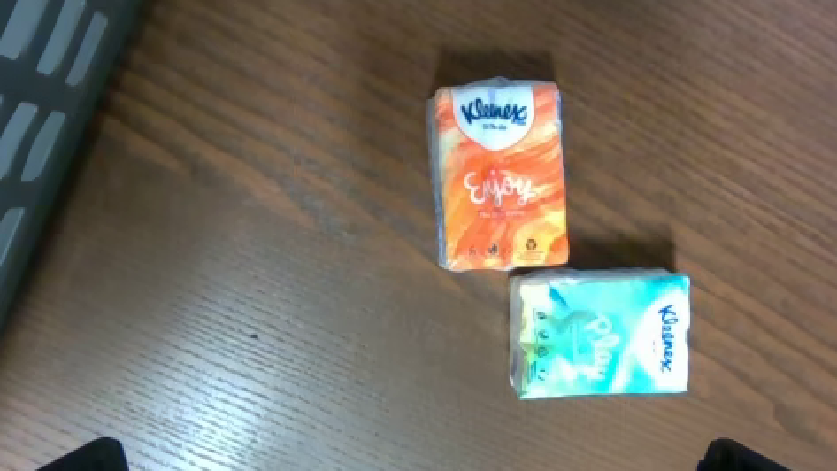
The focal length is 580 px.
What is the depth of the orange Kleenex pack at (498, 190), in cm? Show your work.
Real size ≈ 7.6 cm
Edges: (492, 80), (503, 270)
Size in the image = √((503 - 492)² + (270 - 80)²) = 190 px
Depth = focal length × real size / size in the image = 580 × 7.6 / 190 = 23.2 cm
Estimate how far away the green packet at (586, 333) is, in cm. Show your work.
Real size ≈ 7.4 cm
Edges: (512, 333), (687, 333)
Size in the image = 687 - 512 = 175 px
Depth = focal length × real size / size in the image = 580 × 7.4 / 175 = 24.5 cm
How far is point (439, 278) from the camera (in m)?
0.262
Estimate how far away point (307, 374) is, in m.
0.261
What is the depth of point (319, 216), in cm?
25.5
